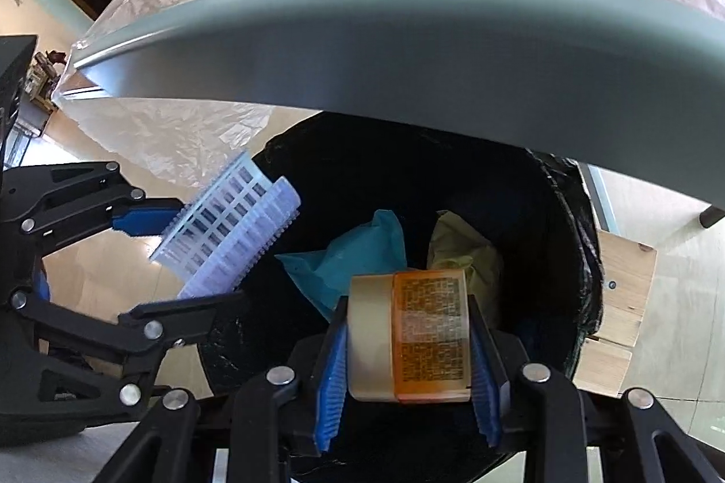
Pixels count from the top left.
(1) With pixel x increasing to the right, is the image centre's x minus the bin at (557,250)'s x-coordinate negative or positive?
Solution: negative
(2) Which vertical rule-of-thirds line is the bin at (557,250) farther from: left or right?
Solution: left
